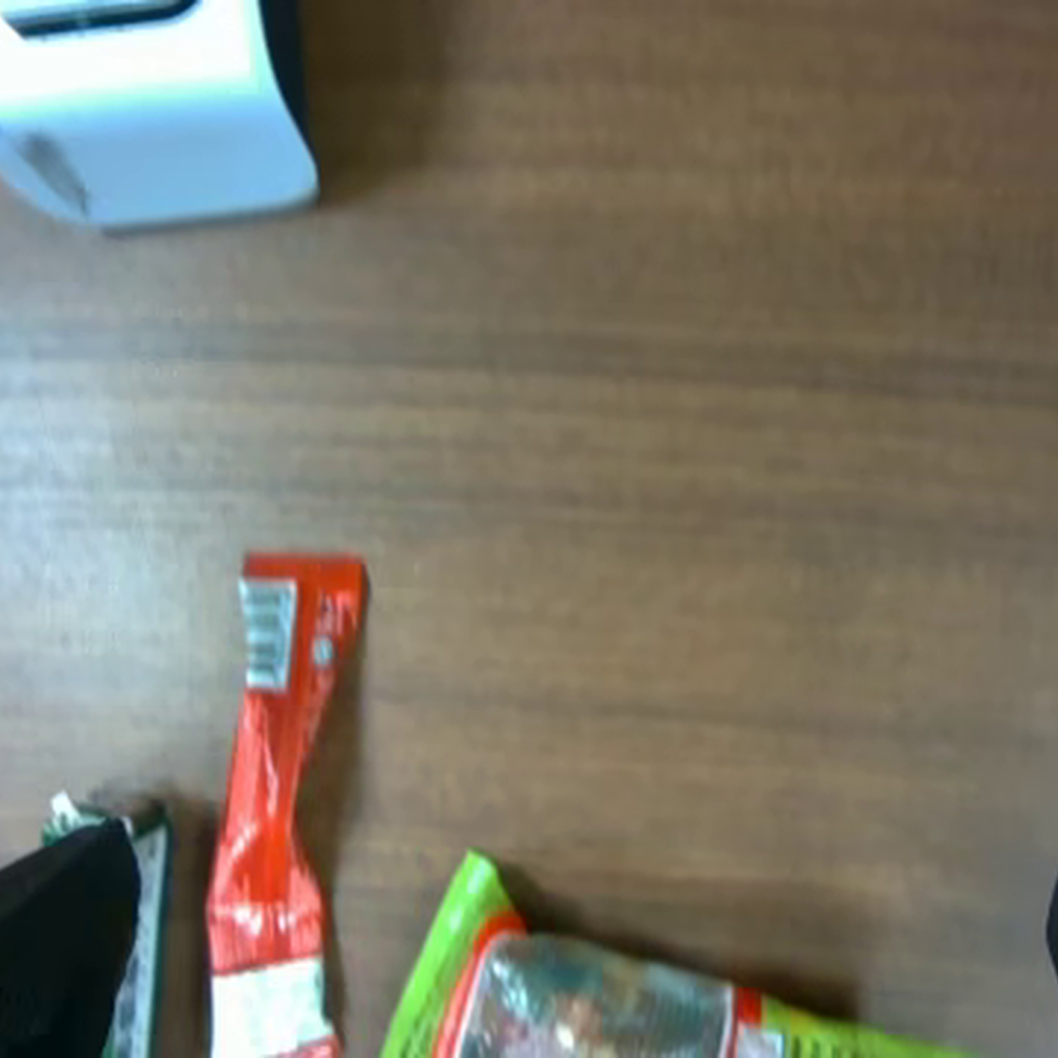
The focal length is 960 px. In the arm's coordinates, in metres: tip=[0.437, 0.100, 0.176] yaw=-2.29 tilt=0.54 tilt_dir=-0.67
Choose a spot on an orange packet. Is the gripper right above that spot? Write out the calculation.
Orange packet: at (265, 915)
Going straight down, the gripper lands at: (611, 713)
Offset right in the picture ≈ -0.096 m
Offset up in the picture ≈ -0.056 m
Picture right, in the arm's axes = (cos(yaw), sin(yaw)) = (cos(-2.29), sin(-2.29)) = (-0.659, -0.752)
Picture up, in the arm's axes = (-sin(yaw), cos(yaw)) = (0.752, -0.659)
Move = offset right · picture right + offset up · picture up = -0.096 · (-0.659, -0.752) + (-0.056) · (0.752, -0.659) = (0.021, 0.109) m
Target = tip + move = (0.437, 0.100) + (0.021, 0.109) = (0.458, 0.209) m
Length of the move = √(0.021² + 0.109²) = 0.111 m
Lined up (within 0.02 m)? 0.111 ≥ 0.02, so no
